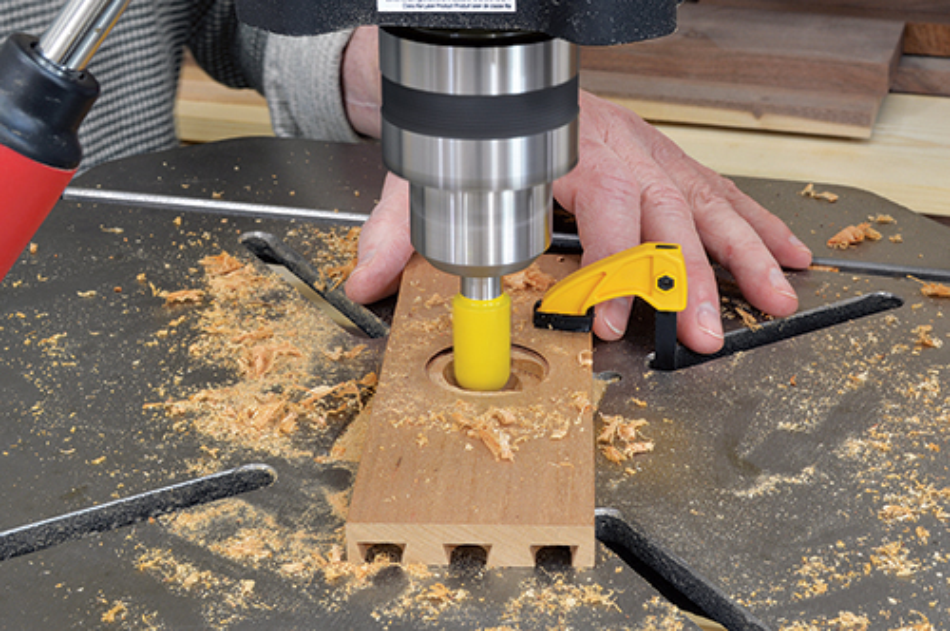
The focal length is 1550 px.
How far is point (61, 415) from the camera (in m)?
0.544
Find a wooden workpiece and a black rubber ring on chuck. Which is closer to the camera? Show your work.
Wooden workpiece: pixel (456, 462), depth: about 50.2 cm
Black rubber ring on chuck: pixel (479, 113), depth: about 44.7 cm
Depths: 44.7 < 50.2
Answer: black rubber ring on chuck
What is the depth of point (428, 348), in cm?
56.5
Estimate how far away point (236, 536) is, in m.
0.491
